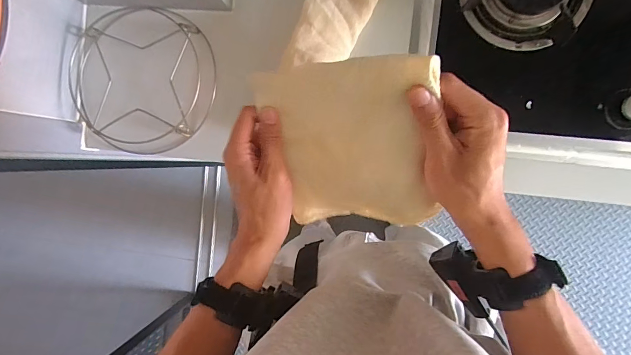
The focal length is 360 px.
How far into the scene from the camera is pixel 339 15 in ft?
1.852

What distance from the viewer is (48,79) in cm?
58.6

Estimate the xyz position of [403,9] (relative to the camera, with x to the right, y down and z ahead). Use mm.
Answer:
(146, -277, 602)

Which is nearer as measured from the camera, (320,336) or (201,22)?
(320,336)

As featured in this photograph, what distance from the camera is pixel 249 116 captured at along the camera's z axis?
1.109ft

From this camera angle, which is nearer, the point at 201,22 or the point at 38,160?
the point at 38,160

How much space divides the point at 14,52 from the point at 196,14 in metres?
0.283

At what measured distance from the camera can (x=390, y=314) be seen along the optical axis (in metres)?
0.354

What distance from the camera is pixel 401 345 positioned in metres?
0.317

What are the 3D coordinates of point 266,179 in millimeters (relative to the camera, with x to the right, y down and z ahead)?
(-43, 2, 325)

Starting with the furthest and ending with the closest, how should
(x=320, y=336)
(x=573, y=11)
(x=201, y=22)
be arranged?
(x=201, y=22) > (x=573, y=11) > (x=320, y=336)

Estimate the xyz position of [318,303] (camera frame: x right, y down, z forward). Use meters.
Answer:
(0.003, 0.114, 0.330)

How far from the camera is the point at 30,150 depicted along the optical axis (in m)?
0.567

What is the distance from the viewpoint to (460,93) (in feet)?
0.874

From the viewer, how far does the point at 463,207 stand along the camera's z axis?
0.291 m

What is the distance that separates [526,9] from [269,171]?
1.653 ft

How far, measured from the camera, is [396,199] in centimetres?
33.2

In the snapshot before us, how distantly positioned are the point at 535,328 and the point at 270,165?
25.5cm

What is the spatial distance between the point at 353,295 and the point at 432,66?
8.65 inches

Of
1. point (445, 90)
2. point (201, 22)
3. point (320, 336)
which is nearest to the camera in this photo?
point (445, 90)

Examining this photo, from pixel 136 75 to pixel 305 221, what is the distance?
441mm

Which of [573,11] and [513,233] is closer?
[513,233]

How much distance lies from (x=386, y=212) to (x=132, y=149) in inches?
19.16
